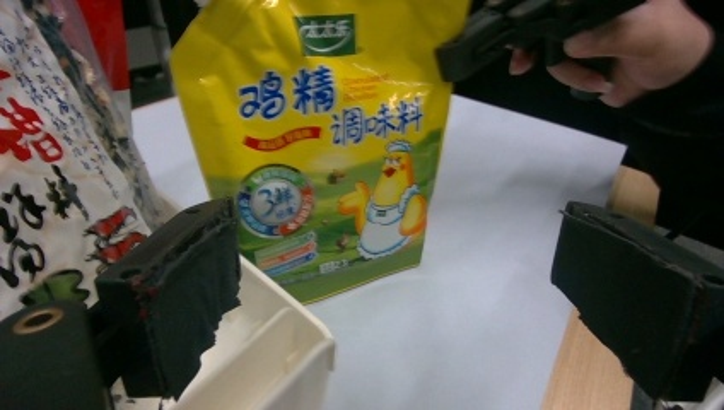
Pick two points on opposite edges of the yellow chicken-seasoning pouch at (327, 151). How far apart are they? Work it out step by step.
Actual span ≈ 14.2 cm
Edges: (197, 151), (441, 151)
Apparent span = 441 − 197 = 244 px
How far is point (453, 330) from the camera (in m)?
0.237
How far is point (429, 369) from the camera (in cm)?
21.4
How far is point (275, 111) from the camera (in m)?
0.180
